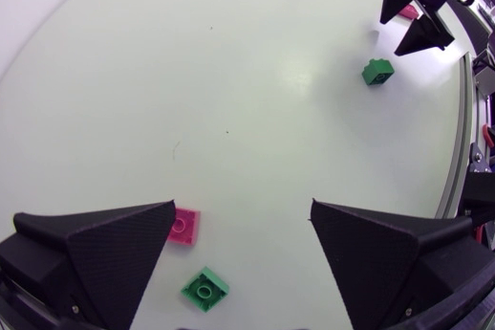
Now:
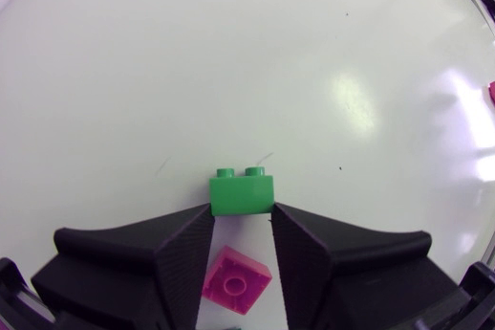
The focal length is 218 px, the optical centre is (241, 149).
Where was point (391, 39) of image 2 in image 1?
[252, 26]
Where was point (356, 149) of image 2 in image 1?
[236, 115]
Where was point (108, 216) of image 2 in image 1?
hidden
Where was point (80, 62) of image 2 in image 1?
[62, 137]
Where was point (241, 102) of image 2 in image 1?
[154, 121]
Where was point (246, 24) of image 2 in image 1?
[145, 73]
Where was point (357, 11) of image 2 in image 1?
[220, 20]
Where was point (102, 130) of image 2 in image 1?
[88, 170]
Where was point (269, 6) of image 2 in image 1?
[157, 53]
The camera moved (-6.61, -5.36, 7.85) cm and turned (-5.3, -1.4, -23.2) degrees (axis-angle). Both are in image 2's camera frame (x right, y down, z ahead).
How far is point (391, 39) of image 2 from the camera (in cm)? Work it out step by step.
Match in image 1: (252, 26)
Lens distortion: too large to triangulate
Depth by eye ≈ 16.5 cm
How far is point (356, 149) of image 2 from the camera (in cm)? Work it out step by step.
Match in image 1: (236, 115)
Lens distortion: too large to triangulate
Depth by eye ≈ 14.4 cm
